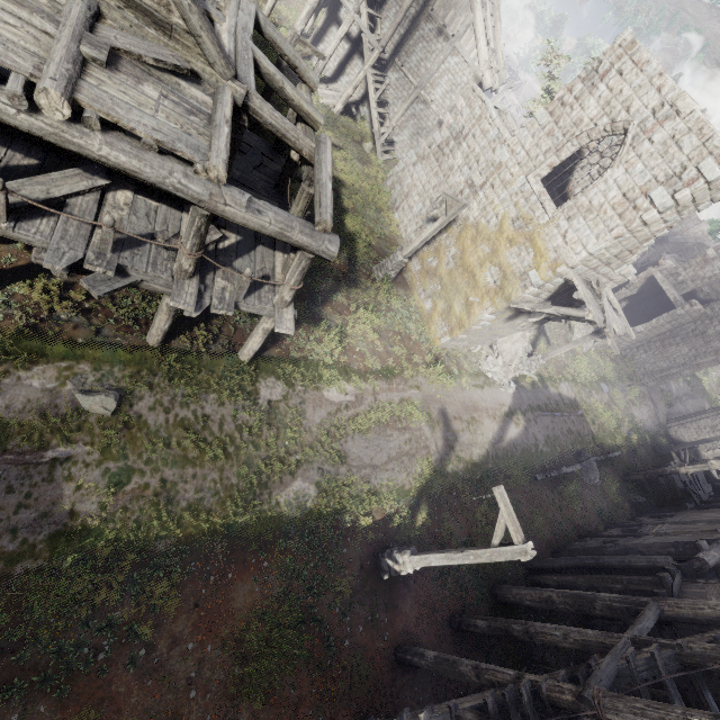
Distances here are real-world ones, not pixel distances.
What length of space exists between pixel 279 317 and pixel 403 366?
7445 mm

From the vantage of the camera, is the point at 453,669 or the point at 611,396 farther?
the point at 611,396

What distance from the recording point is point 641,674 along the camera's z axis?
709 centimetres

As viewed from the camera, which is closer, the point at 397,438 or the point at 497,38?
the point at 397,438

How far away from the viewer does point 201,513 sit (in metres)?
8.57

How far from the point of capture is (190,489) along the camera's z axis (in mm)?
8617

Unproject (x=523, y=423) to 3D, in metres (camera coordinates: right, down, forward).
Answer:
(8.47, 3.29, 18.62)

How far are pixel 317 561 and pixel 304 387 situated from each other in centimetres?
510

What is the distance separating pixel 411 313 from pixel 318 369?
6.75 meters

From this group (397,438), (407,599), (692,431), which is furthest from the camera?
(692,431)

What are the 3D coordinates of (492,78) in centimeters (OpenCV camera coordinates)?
(820, -1749, 2234)

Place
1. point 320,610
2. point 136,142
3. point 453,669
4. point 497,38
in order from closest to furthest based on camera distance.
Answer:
1. point 136,142
2. point 453,669
3. point 320,610
4. point 497,38

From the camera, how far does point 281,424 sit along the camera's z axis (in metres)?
10.8

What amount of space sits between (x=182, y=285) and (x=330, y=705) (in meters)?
10.3

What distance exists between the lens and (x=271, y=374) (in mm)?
11461

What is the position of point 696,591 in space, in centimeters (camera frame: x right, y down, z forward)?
(924, 634, 987)

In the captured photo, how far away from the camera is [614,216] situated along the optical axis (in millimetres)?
12062

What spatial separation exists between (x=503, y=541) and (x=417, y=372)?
7265 millimetres

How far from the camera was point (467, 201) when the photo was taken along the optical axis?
47.9 feet

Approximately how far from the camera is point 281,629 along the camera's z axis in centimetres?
853

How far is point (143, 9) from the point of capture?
20.0 ft

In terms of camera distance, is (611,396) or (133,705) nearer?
(133,705)

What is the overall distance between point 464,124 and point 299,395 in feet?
52.1
